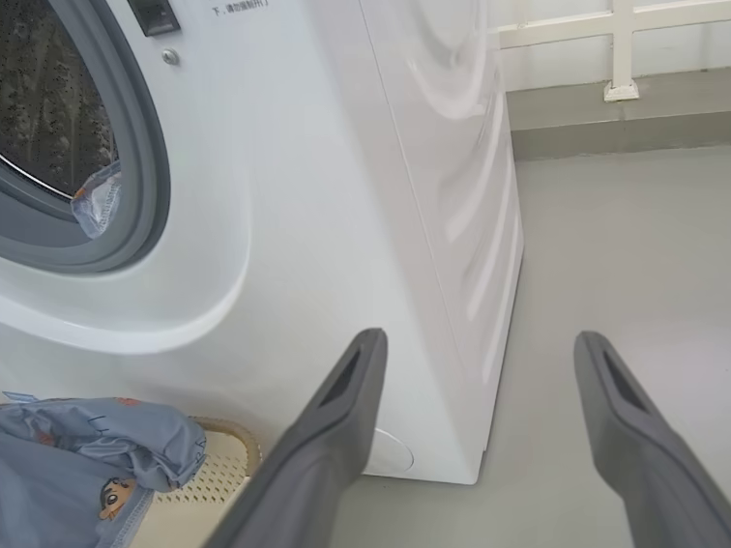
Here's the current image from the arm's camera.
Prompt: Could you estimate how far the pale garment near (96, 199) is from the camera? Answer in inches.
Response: ~16.7 inches

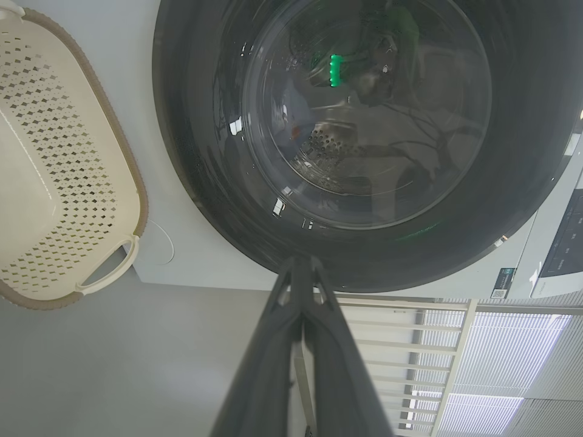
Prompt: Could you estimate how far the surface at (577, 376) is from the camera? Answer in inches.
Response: ~27.5 inches

